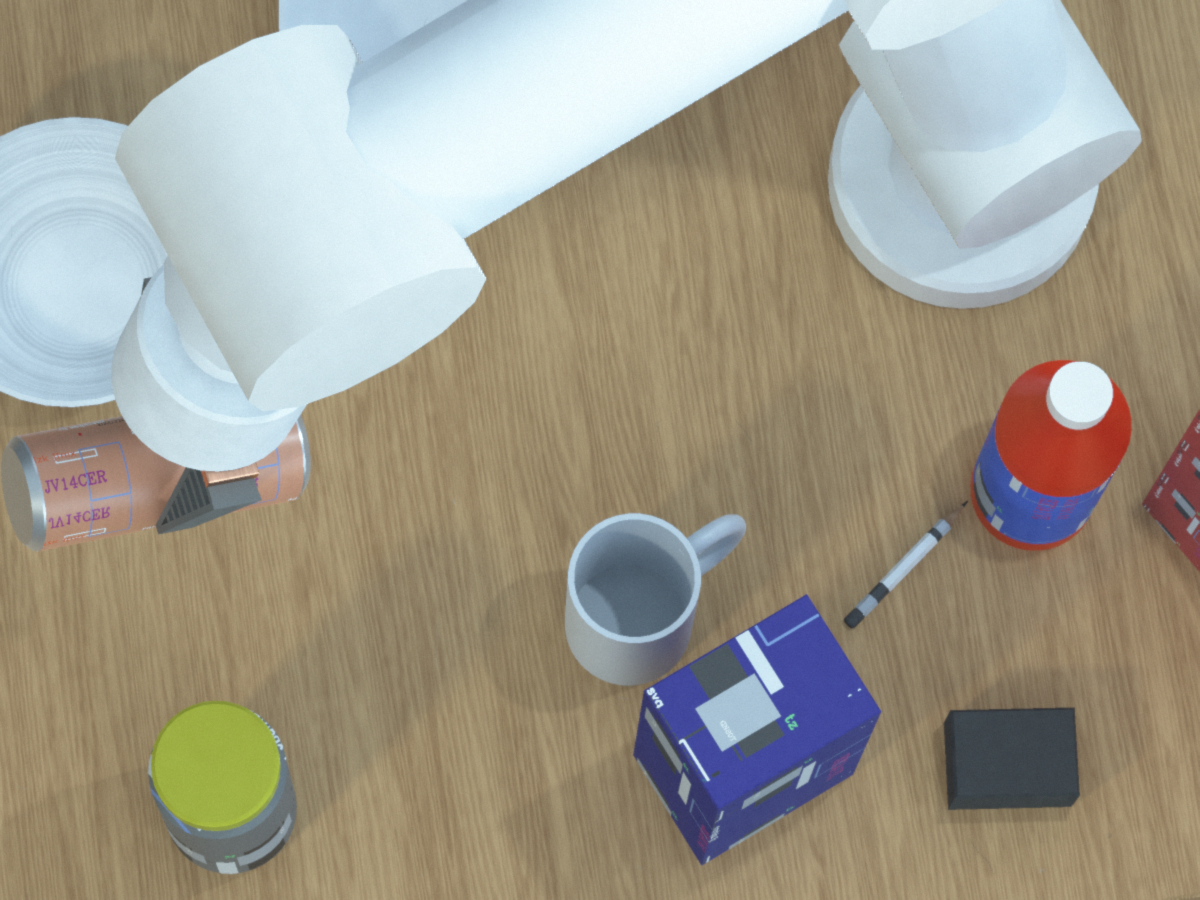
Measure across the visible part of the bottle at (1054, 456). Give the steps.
Physical size ≈ 6.4 cm
Edges: (992, 425), (1108, 483)
Apparent size = √((1108 - 992)² + (483 - 425)²) = 130 px
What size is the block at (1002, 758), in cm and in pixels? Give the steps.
Physical size ≈ 6.6 cm
Edges: (946, 760), (1077, 757)
Apparent size = √((1077 - 946)² + (760 - 757)²) = 131 px
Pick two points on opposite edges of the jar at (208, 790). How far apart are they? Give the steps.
Physical size ≈ 6.6 cm
Edges: (157, 805), (288, 768)
Apparent size = √((288 - 157)² + (805 - 768)²) = 136 px
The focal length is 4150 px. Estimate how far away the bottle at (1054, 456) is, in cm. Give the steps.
Distance = focal length · physical size / apparent size = 4150 · 6.4 / 130 = 204.3 cm
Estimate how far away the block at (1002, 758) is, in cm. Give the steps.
Distance = focal length · physical size / apparent size = 4150 · 6.6 / 131 = 209.1 cm
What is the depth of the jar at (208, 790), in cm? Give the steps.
Distance = focal length · physical size / apparent size = 4150 · 6.6 / 136 = 201.4 cm
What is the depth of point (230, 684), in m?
2.118
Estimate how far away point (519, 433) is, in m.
2.156
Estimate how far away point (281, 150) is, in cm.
161.7
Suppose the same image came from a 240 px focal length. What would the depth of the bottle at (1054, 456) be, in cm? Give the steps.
Distance = focal length · physical size / apparent size = 240 · 6.4 / 130 = 11.8 cm
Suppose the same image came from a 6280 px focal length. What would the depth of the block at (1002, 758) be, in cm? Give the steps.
Distance = focal length · physical size / apparent size = 6280 · 6.6 / 131 = 316.4 cm
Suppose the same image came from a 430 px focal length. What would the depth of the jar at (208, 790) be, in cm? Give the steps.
Distance = focal length · physical size / apparent size = 430 · 6.6 / 136 = 20.9 cm
